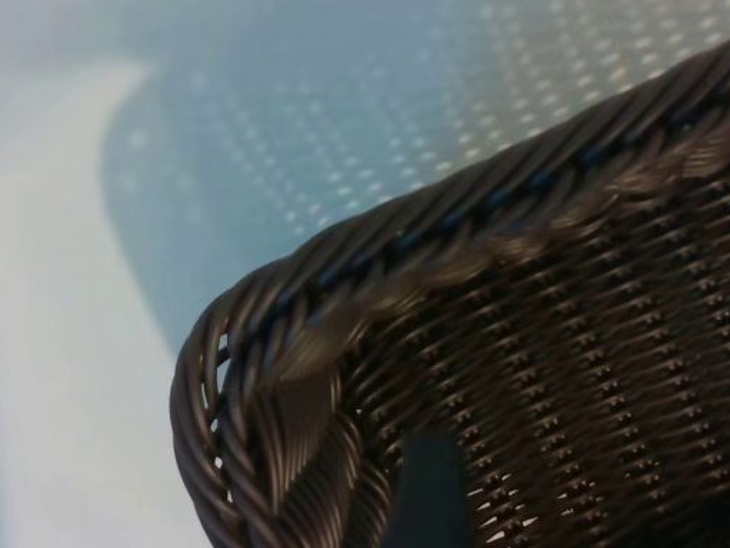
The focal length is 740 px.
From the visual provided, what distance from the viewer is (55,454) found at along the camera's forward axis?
322mm

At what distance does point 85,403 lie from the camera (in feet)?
1.049

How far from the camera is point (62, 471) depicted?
0.323m

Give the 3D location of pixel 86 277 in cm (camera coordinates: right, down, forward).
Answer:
(-11.6, 0.1, 30.5)

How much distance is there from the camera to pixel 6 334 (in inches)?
12.26

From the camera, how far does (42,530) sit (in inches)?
12.79

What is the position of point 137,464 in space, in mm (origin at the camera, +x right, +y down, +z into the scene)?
(-99, 83, 326)

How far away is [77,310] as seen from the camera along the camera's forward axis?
0.310m

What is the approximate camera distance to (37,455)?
321 mm

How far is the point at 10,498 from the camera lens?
32.1 cm

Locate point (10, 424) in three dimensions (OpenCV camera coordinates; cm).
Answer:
(-15.1, 6.4, 31.7)

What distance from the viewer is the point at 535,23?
0.274m
